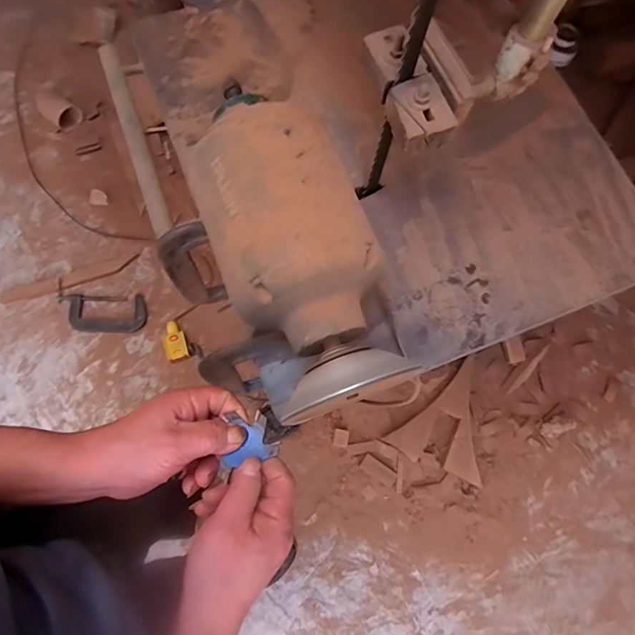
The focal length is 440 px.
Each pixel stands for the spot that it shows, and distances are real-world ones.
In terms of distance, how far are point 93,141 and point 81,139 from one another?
0.141 feet

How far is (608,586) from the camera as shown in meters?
1.219

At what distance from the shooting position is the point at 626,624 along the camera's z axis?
1.179 metres

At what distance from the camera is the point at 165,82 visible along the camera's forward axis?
610 millimetres

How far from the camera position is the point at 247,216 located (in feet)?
1.124

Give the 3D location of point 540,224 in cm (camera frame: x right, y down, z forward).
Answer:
(29.4, -12.3, 58.4)

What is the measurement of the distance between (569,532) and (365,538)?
1.907 feet

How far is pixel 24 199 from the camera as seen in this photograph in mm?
1410

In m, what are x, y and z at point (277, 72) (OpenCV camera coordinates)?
(-0.058, -0.350, 0.632)

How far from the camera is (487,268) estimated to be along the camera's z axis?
56.4 cm

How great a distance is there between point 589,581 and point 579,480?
26.1 cm

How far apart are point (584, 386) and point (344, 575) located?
911 millimetres

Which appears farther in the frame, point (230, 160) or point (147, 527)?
point (147, 527)

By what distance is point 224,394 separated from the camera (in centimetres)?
37.9

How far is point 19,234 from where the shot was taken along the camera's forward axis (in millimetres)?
1376

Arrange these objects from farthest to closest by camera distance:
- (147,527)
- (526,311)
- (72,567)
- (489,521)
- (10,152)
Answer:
1. (10,152)
2. (489,521)
3. (147,527)
4. (526,311)
5. (72,567)

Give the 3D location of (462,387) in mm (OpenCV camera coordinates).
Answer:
(434, 208, 1321)

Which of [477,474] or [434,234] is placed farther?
[477,474]

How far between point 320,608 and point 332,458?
0.378m

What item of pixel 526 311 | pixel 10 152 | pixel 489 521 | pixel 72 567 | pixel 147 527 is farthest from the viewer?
pixel 10 152

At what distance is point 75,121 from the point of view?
1.519 meters

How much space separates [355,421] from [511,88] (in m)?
1.023

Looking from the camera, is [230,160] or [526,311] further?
[526,311]
